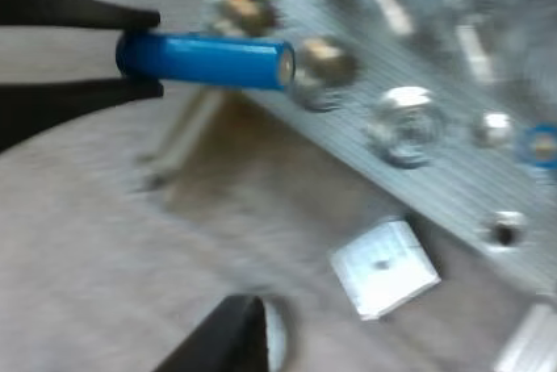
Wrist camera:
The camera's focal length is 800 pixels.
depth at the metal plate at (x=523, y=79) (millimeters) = 375
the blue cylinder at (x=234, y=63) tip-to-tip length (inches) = 2.6
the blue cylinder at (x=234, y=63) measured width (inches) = 0.7
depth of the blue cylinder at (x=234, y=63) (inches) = 11.2
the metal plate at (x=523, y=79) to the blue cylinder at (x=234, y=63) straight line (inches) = 5.9
